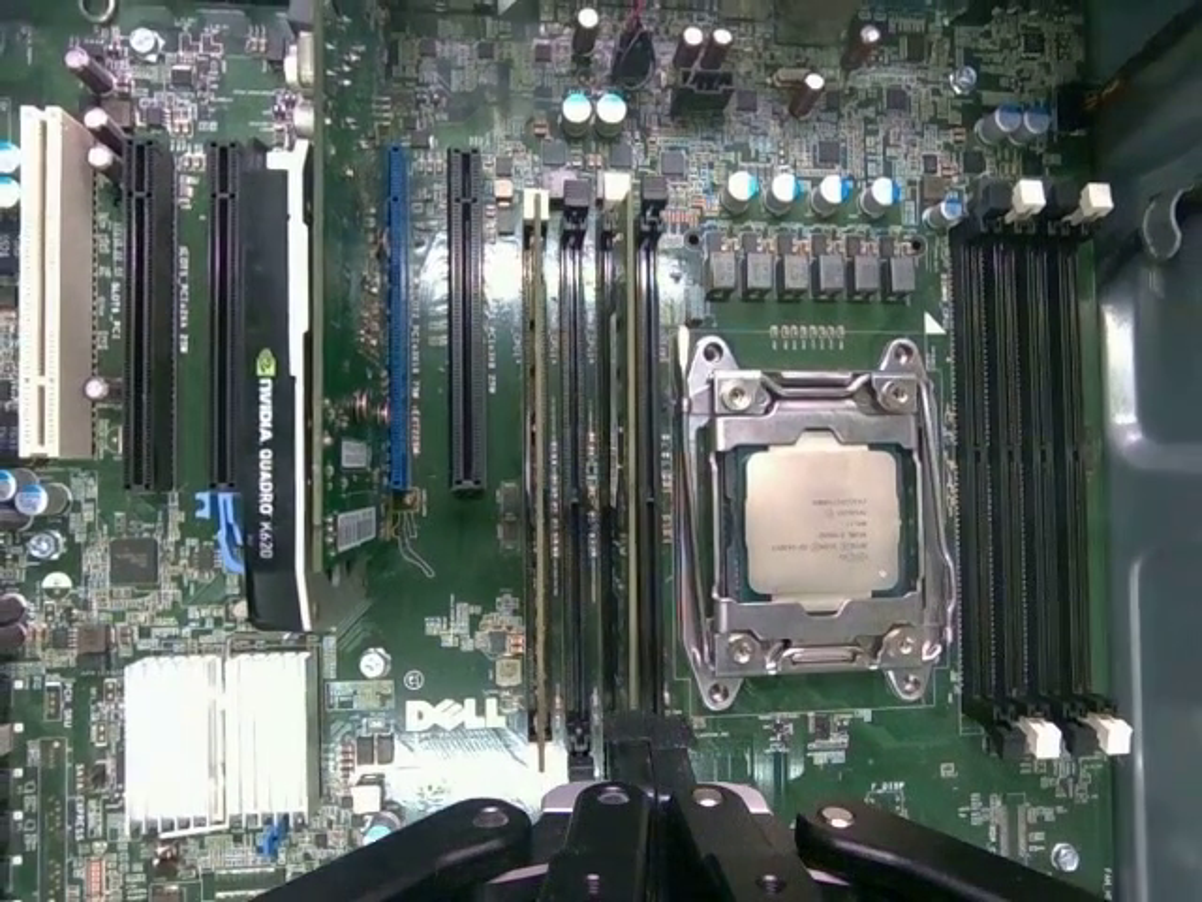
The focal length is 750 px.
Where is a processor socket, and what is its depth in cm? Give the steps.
Position in the image: (817, 517)
Edge pixels: (675, 519), (945, 519)
Apparent span = 945 − 675 = 270 px
Real span ≈ 7.7 cm
Distance = focal length × real span / apparent span = 750 × 7.7 / 270 = 21.4 cm
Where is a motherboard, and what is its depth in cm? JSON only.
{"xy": [472, 622], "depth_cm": 20.1}
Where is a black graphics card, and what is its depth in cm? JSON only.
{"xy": [265, 376], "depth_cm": 13.0}
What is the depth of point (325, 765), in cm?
19.6
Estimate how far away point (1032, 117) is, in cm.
21.2
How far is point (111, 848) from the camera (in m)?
0.190
